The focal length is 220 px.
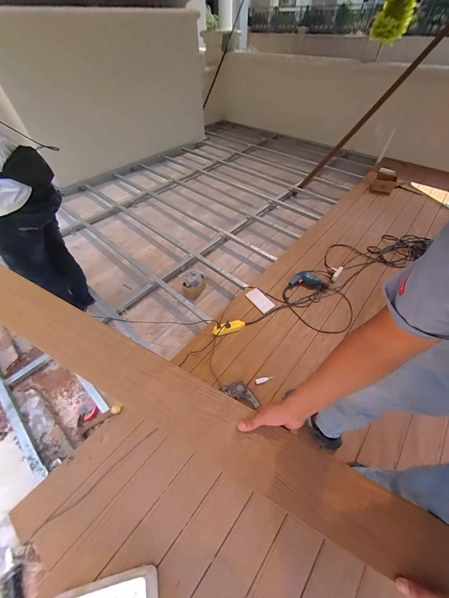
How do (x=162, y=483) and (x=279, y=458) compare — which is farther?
(x=162, y=483)

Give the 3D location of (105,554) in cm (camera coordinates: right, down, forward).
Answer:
(-42.6, 91.7, 82.0)

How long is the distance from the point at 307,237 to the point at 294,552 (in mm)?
1855

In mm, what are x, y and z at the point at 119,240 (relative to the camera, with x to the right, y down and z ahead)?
(-1028, -580, 2168)

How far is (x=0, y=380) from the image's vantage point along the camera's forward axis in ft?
4.090

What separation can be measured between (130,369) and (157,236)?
1694 mm

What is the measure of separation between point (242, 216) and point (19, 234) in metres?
1.692

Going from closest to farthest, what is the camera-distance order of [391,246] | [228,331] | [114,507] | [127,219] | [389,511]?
[389,511] → [114,507] → [228,331] → [391,246] → [127,219]

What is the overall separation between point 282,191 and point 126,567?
291.4cm

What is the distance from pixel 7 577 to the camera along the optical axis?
33.34 inches

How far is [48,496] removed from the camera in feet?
3.004

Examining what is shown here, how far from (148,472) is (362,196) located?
111.38 inches

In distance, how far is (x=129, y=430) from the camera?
3.573 ft

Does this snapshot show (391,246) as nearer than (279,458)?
No

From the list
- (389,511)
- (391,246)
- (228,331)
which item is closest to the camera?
(389,511)

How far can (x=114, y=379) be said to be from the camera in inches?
22.31

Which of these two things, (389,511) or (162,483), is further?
(162,483)

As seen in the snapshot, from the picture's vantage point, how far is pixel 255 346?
4.357 ft

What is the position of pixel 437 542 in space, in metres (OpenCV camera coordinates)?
(0.428, 0.487, 0.451)

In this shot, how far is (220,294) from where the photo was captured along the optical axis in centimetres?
177.4

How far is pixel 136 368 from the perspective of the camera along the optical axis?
0.587 metres

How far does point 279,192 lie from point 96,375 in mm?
2567

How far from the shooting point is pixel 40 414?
1.176m
